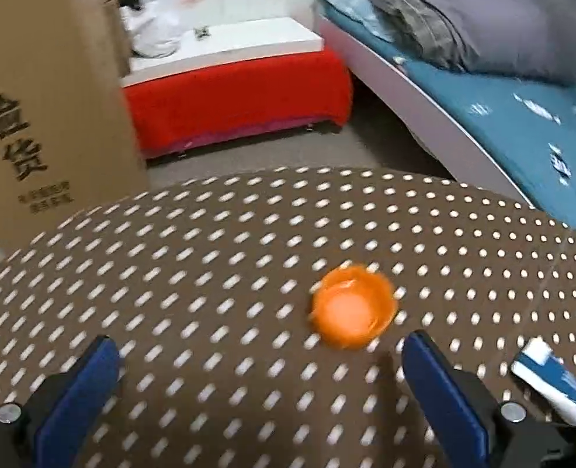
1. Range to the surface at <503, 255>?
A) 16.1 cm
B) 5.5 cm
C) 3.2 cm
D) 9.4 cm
A
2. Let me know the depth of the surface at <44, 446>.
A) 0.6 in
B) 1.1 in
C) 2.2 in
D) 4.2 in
C
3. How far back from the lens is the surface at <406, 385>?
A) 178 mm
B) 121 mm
B
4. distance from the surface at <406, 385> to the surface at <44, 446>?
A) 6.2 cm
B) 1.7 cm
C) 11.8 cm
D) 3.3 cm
C
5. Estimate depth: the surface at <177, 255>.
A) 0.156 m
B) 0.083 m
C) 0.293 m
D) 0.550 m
A
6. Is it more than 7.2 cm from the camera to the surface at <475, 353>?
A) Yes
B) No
A
